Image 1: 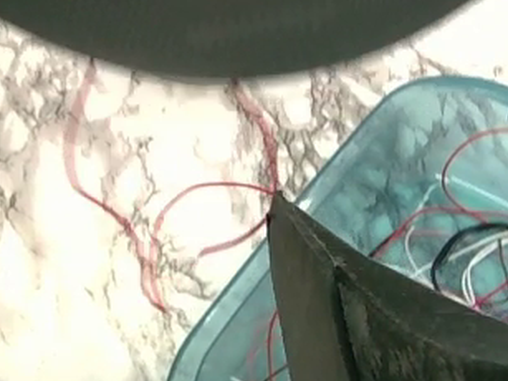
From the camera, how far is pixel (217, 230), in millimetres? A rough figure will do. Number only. 497
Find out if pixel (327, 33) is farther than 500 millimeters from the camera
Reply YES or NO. NO
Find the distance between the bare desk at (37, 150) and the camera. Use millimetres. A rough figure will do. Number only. 517
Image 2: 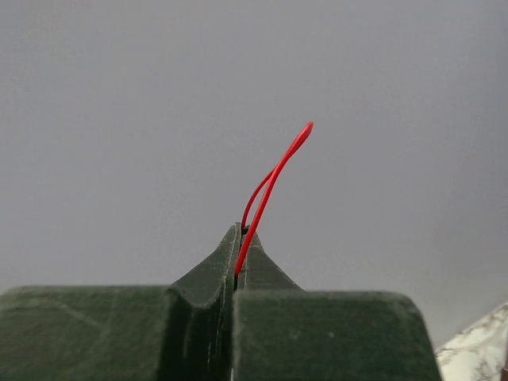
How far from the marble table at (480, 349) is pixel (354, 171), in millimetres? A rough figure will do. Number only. 544
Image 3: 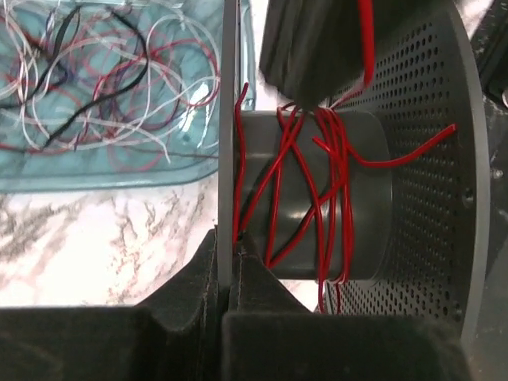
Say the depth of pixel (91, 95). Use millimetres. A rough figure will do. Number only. 415
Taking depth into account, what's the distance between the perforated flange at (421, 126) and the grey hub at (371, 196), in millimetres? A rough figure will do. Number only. 35
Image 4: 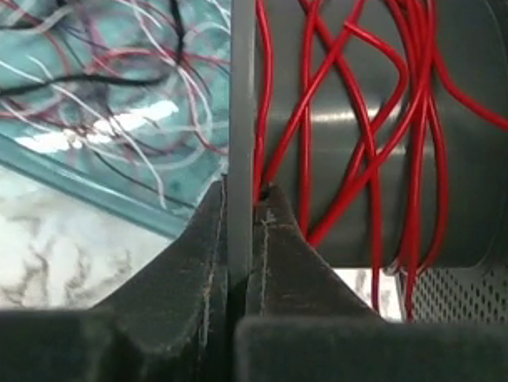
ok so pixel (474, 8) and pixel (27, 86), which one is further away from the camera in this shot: pixel (27, 86)
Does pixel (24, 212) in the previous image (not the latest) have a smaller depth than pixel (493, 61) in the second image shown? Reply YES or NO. YES
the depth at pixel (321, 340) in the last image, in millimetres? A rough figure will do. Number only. 34
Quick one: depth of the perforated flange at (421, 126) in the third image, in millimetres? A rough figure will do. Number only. 132
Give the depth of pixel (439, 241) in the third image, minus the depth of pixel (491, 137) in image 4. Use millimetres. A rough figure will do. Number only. -28
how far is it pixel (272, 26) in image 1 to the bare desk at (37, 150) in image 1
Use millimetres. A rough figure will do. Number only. 370
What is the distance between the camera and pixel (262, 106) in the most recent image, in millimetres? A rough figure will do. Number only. 146
